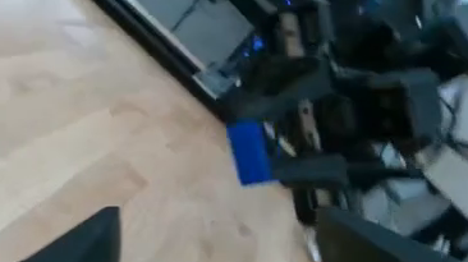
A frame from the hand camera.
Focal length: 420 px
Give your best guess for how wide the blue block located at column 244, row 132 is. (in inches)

0.7 inches

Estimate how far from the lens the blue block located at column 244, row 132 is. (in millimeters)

234 millimeters

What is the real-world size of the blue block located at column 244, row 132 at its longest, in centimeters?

3.6 centimeters

